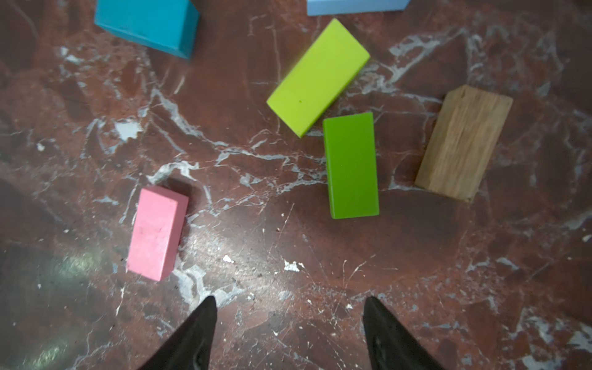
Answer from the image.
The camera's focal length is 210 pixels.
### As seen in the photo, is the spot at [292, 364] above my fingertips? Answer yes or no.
No.

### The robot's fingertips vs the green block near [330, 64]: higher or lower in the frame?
In the frame, the robot's fingertips appear lower than the green block near [330, 64].

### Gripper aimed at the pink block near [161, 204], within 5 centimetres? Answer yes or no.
no

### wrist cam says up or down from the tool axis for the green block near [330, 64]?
To face the green block near [330, 64] head-on, the arm should shift in its camera frame up.

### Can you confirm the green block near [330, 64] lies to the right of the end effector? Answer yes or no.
yes

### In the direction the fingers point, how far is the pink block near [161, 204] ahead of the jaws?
For the fingertips to be even with the pink block near [161, 204], the arm must advance 6.2 centimetres.

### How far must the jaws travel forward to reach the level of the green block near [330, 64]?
The approach-axis offset between the TCP and the green block near [330, 64] is 8.0 centimetres.

